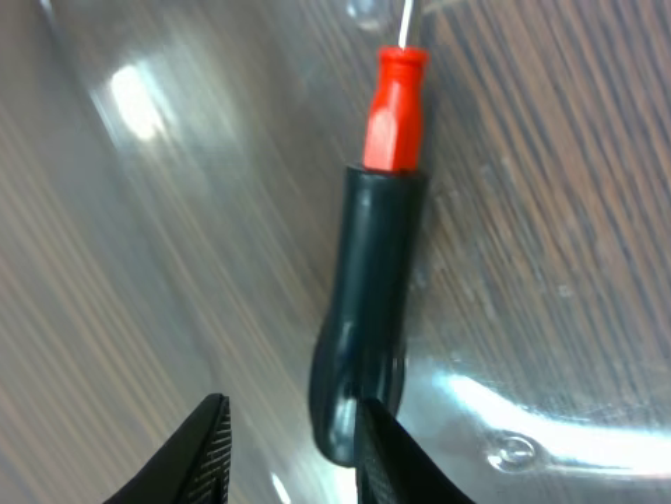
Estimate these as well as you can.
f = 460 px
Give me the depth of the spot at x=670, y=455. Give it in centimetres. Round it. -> Approximately 12 cm.
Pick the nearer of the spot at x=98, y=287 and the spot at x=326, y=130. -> The spot at x=326, y=130.
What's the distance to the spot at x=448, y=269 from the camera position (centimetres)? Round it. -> Approximately 12 cm.
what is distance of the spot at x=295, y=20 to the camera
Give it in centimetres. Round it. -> Approximately 10 cm.
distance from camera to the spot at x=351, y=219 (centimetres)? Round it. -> Approximately 10 cm.
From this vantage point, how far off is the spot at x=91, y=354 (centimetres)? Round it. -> Approximately 16 cm.
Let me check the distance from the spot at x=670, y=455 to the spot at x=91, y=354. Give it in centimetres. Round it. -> Approximately 18 cm.
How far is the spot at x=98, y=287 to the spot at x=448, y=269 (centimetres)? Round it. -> Approximately 12 cm.
